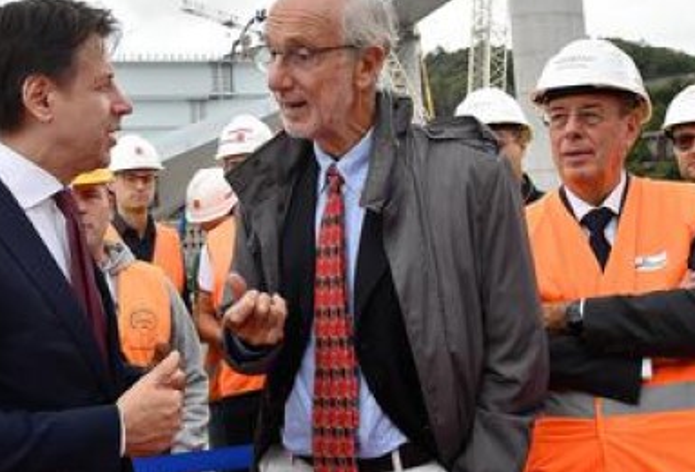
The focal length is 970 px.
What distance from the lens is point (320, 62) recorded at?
231 centimetres

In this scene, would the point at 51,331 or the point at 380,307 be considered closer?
the point at 51,331

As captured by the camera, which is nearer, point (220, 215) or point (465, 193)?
point (465, 193)

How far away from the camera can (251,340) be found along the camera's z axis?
2.22m

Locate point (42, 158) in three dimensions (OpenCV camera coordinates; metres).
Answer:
(-0.63, -0.16, 1.96)

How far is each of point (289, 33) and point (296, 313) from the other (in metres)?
0.68

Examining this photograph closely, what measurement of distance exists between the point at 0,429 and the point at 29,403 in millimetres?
134

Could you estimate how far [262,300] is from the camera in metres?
2.12

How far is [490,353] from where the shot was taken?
7.39 feet

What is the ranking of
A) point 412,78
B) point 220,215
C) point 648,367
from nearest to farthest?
1. point 648,367
2. point 220,215
3. point 412,78

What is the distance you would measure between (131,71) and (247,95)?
2371mm

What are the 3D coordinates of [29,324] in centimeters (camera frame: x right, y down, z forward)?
(-59, 16, 179)

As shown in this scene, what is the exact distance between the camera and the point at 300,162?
2559 millimetres

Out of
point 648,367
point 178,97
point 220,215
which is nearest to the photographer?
point 648,367

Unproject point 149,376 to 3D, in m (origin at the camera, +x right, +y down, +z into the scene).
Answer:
(-0.39, 0.28, 1.90)

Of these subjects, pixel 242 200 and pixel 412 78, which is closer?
pixel 242 200

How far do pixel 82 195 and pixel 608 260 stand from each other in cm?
199

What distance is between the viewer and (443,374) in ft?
7.07

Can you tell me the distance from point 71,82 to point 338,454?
3.37ft

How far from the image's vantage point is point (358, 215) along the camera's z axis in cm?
239

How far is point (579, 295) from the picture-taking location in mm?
2761

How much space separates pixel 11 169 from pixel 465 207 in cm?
101

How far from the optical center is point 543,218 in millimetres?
2897
